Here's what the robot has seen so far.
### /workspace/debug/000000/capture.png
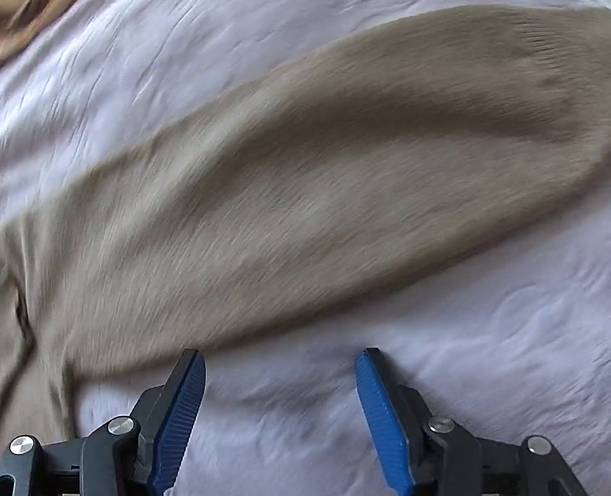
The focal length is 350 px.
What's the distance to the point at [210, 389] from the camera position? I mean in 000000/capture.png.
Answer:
Approx. 15.9 cm.
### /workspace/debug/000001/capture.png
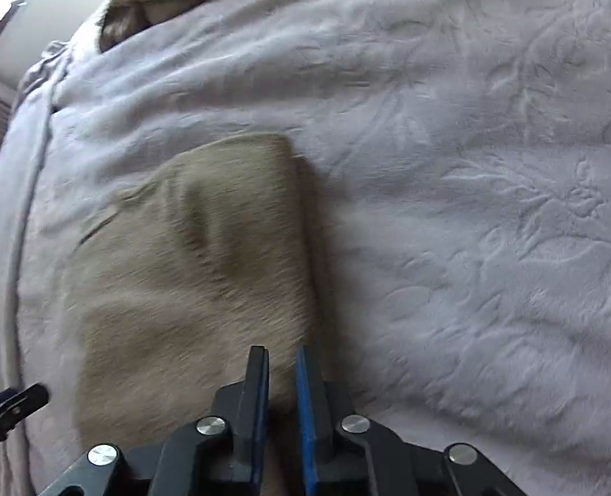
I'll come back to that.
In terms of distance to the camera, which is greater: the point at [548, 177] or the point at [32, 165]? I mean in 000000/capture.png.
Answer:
The point at [32, 165].
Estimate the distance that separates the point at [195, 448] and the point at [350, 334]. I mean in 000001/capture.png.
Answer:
Approx. 13.4 cm.
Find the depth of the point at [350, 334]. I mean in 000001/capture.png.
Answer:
Approx. 18.9 cm.
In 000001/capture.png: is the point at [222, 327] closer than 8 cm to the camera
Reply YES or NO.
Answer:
NO.
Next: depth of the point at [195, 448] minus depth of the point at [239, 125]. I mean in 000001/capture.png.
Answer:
Approx. -22.2 cm.
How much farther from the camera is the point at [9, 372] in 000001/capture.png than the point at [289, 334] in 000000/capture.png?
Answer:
21.8 cm.
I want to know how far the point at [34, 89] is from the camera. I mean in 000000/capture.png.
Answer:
Approx. 29.0 cm.
